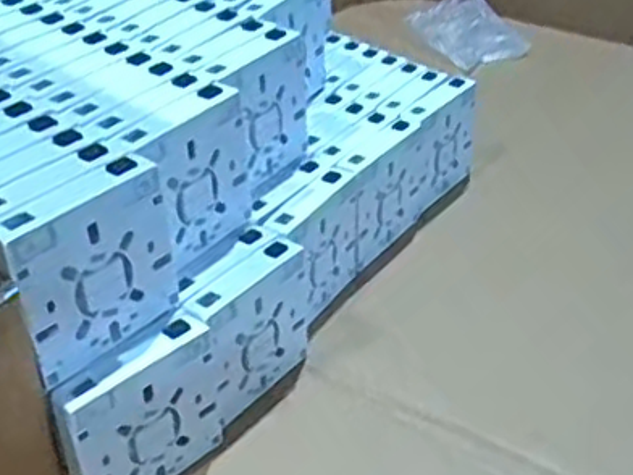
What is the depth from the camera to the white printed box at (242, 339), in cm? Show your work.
Opposite edges: (245, 233), (245, 411)
Actual size across the line of sight ≈ 10.6 cm
Size in pixels = 411 - 233 = 178 px
Focal length ≈ 900 px
Distance from the camera = focal length * actual size / size in pixels = 900 * 10.6 / 178 = 53.6 cm
